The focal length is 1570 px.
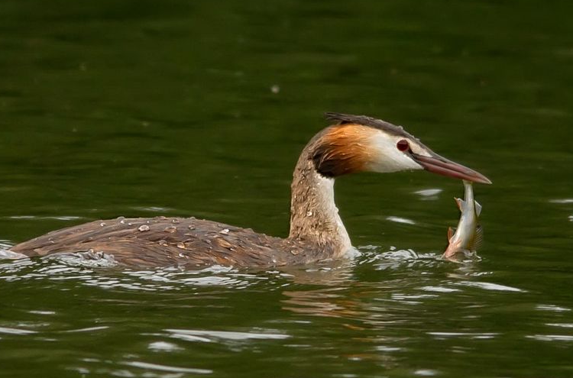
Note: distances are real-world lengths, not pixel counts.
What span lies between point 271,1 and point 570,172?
956 cm

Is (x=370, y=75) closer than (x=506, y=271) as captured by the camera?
No

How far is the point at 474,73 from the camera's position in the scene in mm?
19554

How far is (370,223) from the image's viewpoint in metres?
13.5

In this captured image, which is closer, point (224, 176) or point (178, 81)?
point (224, 176)

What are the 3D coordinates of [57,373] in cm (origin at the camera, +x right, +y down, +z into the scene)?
(-126, 102, 865)

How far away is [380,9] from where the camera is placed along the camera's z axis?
23173mm

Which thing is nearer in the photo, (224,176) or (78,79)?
(224,176)

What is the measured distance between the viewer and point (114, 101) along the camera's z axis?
17895mm

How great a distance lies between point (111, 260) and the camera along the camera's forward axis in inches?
430

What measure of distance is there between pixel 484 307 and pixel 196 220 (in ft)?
7.65

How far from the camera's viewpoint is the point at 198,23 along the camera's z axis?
21910mm

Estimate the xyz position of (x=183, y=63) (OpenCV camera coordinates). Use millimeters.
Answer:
(-1291, -1575, 19776)

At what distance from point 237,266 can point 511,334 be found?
2.29 metres

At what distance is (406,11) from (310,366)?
47.9ft

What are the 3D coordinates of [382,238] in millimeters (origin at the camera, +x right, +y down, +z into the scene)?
(782, 405, 12852)

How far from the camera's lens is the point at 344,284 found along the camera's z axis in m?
11.1

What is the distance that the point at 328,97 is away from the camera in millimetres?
18214

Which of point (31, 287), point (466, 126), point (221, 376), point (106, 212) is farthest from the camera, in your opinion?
point (466, 126)

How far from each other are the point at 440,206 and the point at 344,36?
25.4 ft

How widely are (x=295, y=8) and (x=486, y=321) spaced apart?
45.1 feet

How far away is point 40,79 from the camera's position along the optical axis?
18878mm

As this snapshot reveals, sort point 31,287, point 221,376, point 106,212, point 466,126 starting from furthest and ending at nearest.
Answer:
point 466,126 → point 106,212 → point 31,287 → point 221,376
